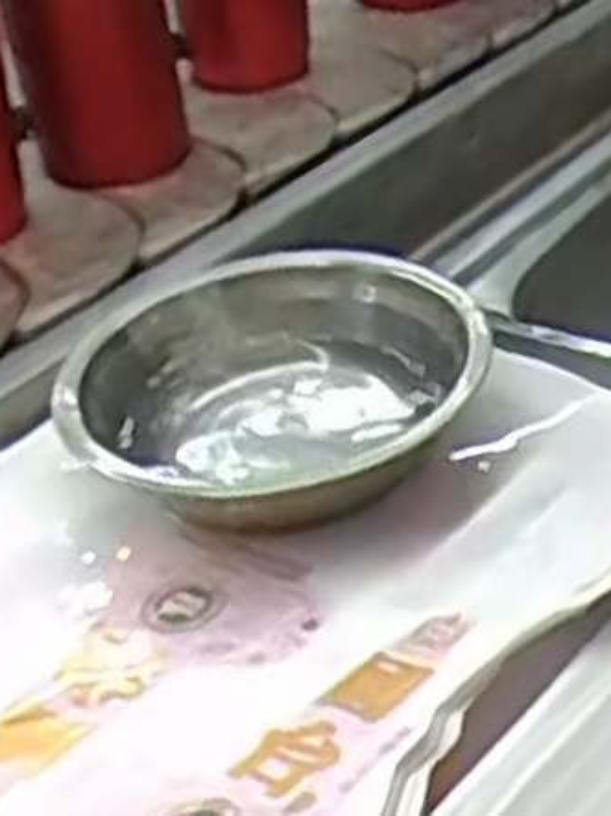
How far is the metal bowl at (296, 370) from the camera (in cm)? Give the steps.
Endpoints: (78, 461), (476, 301)
True size ≈ 17.5 cm
Size in the image = √((476 − 78)² + (461 − 301)²) = 429 px
Focal length ≈ 1480 px
Distance from the camera = focal length × true size / size in the image = 1480 × 17.5 / 429 = 60.4 cm
